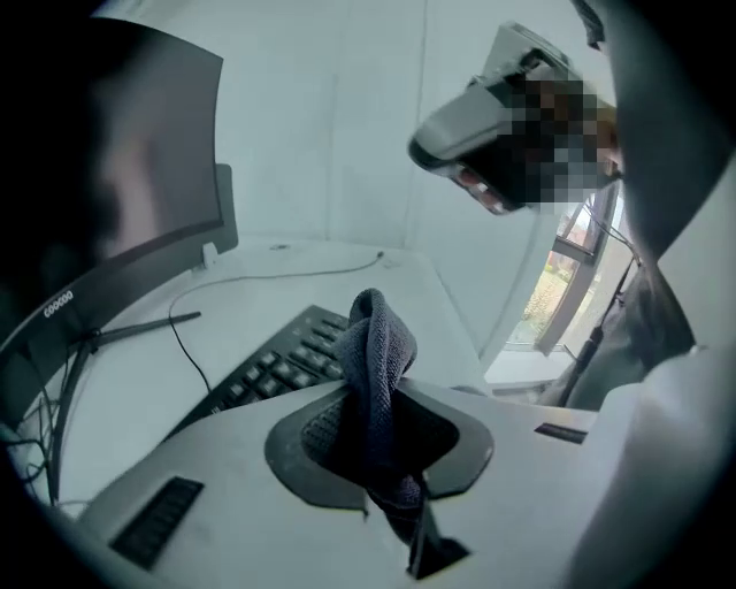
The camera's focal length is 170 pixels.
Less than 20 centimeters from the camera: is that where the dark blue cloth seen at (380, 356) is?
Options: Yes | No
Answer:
Yes
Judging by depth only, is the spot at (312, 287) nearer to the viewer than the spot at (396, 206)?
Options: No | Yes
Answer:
Yes
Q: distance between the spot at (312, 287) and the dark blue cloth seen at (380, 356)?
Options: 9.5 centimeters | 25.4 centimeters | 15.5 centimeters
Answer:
25.4 centimeters
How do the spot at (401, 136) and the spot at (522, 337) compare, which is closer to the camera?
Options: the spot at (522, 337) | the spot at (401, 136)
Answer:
the spot at (401, 136)
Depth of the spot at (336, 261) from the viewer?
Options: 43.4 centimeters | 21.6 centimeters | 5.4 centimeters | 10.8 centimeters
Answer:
43.4 centimeters
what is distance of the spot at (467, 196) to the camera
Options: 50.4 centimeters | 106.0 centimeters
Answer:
50.4 centimeters
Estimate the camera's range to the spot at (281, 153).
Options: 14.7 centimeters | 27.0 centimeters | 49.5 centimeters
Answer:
49.5 centimeters
